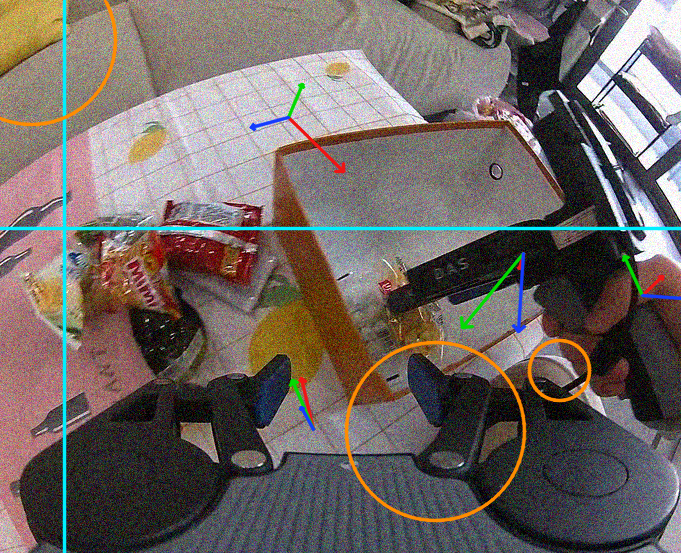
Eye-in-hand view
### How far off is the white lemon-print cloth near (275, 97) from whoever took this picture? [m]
0.444

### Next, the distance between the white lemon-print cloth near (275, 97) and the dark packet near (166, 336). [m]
0.368

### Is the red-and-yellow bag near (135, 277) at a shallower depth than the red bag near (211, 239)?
yep

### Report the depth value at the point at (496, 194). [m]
0.413

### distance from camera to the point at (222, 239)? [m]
0.305

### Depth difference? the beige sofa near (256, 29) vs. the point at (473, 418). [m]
0.439

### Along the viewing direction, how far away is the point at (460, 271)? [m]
0.174

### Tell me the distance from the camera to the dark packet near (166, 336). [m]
0.263

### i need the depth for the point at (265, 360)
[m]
0.303

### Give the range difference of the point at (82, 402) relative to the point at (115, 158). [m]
-0.112

